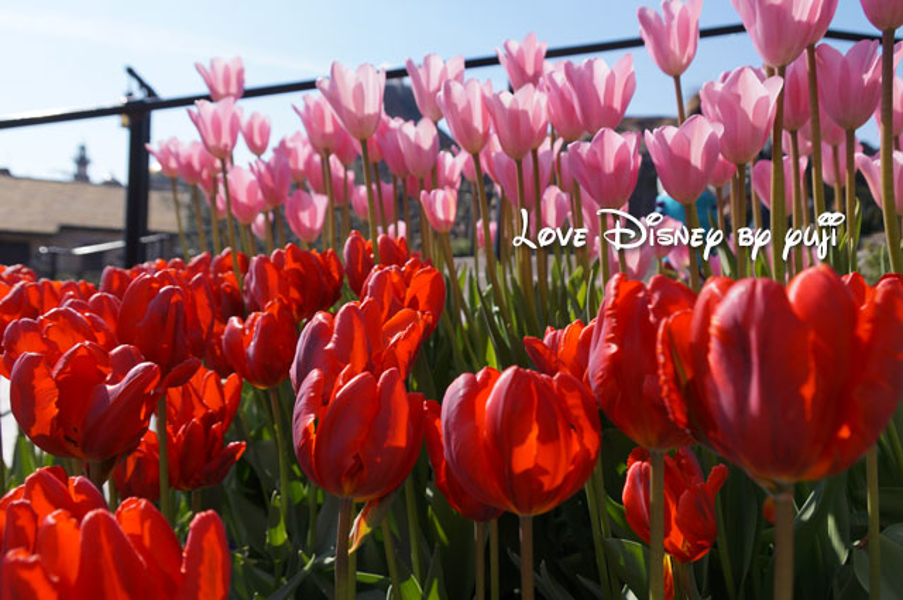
what is distance of the red tulip seen at 635,359 to the camera
Report lengths in centimeters.
56.5 cm.
Guess how far the pink tulip seen at 741,112 is from the lens. Report lengths in centimeters.
83.7 cm.
Tell me which of the spot at pixel 793,367 and the green stem seen at 778,188 sits nearer to the lens.
The spot at pixel 793,367.
Work out how far the spot at pixel 806,318 is from the camera's viewpoint. Report lengths in centimeters.
51.1 cm.
what is distance of the spot at pixel 725,335 to the camera
Report lengths in centimeters.
51.7 cm.
From this vantage point, how far off is the spot at pixel 899,0, in centimeters?
82.4 cm.
How much distance lies between the spot at pixel 806,318 and the red tulip seen at 635,359, point to point, in centimeters?
8.6 cm.
